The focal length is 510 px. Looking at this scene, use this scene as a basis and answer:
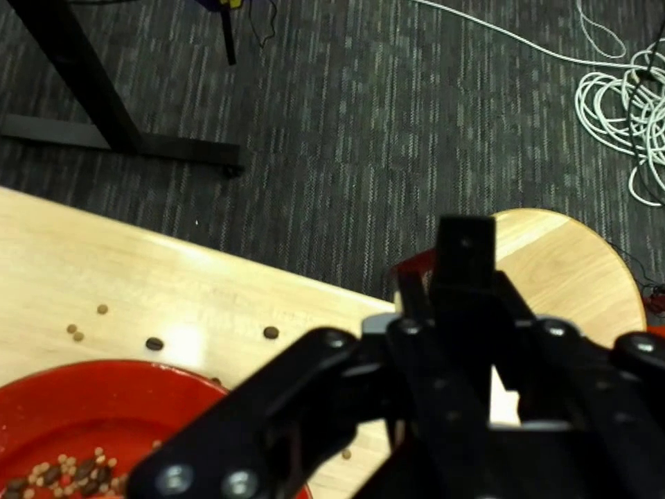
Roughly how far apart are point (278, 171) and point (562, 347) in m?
1.404

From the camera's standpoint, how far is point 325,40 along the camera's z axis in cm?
161.0

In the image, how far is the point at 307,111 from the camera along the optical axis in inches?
60.59

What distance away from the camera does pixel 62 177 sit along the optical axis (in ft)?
4.597

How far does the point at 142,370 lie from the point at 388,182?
126.3cm

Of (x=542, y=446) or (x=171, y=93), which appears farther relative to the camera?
(x=171, y=93)

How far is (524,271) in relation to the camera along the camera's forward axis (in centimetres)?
74.4

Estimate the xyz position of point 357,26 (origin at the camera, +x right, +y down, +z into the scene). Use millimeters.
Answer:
(80, -719, 1638)

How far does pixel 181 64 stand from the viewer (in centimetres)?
152.9

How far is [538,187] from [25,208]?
1511 millimetres

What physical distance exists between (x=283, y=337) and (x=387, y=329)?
24.4 cm

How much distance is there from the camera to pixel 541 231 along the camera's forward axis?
76.2 cm

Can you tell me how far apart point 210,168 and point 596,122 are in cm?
126.5

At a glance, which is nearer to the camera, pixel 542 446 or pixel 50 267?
pixel 542 446

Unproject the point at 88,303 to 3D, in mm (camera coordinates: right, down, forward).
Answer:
(-163, 36, 351)

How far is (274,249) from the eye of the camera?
1426mm

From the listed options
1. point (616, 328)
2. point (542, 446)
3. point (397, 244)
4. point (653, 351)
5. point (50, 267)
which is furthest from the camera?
point (397, 244)

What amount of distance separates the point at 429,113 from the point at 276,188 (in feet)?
1.805

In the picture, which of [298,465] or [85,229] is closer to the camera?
[298,465]

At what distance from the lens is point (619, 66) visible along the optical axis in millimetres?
1726

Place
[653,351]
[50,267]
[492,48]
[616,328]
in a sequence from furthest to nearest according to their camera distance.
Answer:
1. [492,48]
2. [616,328]
3. [50,267]
4. [653,351]

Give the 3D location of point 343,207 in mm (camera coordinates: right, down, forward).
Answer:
(34, -122, 1482)

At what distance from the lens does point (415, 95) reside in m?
1.602
